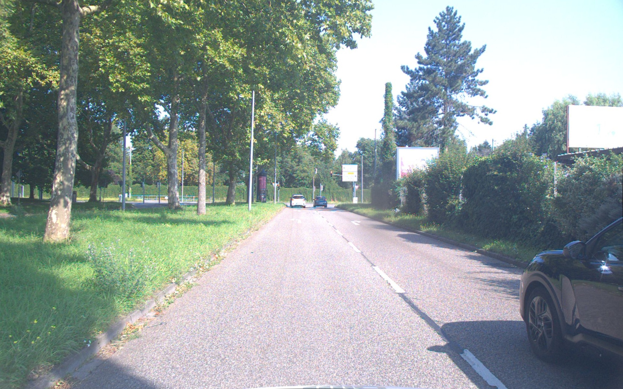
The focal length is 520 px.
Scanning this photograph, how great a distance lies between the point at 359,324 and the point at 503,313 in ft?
6.88

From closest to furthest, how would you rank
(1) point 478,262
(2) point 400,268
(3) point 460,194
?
(2) point 400,268, (1) point 478,262, (3) point 460,194

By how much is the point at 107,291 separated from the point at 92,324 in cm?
103

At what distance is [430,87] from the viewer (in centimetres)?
4830

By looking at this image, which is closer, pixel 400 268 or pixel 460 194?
pixel 400 268

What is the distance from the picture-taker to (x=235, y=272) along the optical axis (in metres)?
10.2

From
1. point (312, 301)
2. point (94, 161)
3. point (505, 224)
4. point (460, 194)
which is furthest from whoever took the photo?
point (94, 161)

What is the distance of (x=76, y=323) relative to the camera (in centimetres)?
508

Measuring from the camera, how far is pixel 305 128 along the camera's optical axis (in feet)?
201

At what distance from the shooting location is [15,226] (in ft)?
48.6

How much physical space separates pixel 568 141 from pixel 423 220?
25.4 feet

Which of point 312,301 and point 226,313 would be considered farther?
point 312,301

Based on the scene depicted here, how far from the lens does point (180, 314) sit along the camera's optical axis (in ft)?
21.9

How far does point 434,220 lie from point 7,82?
26.8m

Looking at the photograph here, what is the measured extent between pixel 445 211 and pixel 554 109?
103ft

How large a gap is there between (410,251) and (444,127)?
35.9 m

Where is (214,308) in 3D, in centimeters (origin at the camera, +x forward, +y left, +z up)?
(712, 139, -152)

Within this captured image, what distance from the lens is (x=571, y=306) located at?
4.51 metres

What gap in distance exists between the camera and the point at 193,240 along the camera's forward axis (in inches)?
473

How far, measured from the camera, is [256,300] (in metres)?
7.75

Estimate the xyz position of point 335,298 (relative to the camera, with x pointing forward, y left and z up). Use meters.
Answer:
(7.88, -0.27, -1.54)

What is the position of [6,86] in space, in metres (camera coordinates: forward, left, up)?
(32.15, 19.02, 6.16)

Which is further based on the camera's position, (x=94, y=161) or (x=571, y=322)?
(x=94, y=161)
